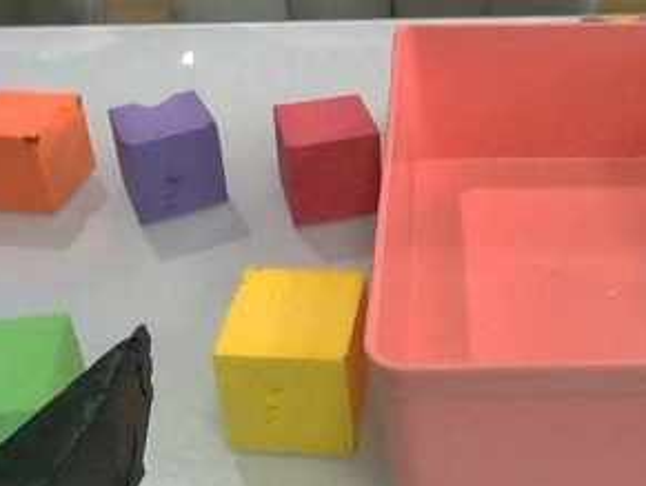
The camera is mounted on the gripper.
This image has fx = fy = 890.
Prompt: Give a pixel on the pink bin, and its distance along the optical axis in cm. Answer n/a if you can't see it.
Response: (x=631, y=451), 34cm

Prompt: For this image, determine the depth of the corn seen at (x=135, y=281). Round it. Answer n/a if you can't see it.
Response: n/a

